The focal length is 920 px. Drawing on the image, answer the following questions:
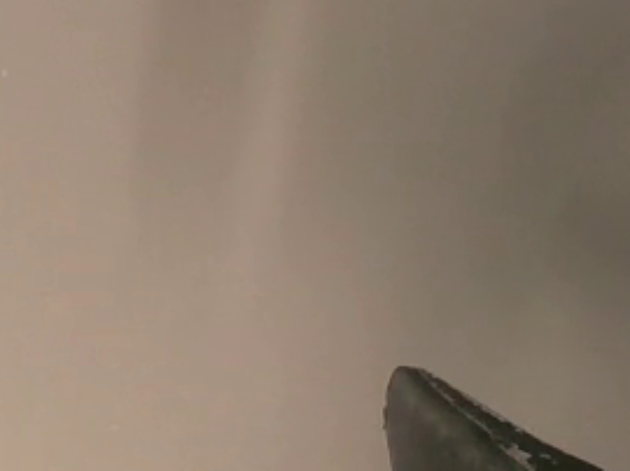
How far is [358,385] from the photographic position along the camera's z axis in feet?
0.687

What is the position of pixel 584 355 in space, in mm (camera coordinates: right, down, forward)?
(51, 23, 184)

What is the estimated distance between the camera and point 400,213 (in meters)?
0.196

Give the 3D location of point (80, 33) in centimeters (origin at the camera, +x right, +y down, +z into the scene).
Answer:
(-5.9, -5.1, 22.7)

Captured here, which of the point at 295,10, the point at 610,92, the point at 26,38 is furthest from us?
the point at 26,38

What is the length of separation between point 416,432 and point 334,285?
0.073 meters

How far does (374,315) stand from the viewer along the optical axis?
0.204m

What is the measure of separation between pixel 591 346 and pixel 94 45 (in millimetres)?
135

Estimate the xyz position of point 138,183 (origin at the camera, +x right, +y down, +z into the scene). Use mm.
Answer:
(-45, -13, 228)

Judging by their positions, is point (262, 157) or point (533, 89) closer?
point (533, 89)

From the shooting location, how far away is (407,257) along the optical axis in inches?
7.79

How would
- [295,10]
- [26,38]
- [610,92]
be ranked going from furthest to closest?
[26,38], [295,10], [610,92]

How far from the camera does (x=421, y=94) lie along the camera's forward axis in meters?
0.189

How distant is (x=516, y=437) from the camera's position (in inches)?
4.59

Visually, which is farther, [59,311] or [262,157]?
[59,311]

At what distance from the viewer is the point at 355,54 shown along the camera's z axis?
194 mm

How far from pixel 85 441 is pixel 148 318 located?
0.049 meters

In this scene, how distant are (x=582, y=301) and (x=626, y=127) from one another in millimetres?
34

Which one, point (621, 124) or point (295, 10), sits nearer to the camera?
point (621, 124)

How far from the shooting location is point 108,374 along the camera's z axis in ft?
0.806

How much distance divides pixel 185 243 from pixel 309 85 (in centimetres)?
5.2

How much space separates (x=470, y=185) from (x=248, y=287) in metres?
0.059

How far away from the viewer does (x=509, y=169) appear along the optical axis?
184 mm
